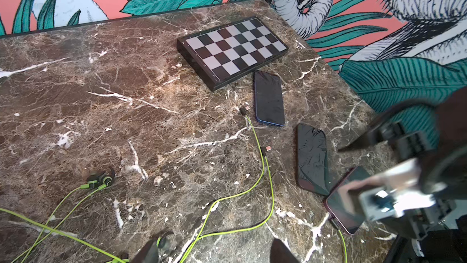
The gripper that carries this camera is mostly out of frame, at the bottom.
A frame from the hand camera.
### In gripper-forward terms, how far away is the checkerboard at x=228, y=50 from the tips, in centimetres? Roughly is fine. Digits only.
44

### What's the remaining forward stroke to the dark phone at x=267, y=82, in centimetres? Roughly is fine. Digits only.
43

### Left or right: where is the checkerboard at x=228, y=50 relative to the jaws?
right

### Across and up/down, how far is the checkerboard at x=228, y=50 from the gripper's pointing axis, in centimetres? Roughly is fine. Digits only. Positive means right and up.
[4, 6]

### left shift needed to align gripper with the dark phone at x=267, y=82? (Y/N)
N.

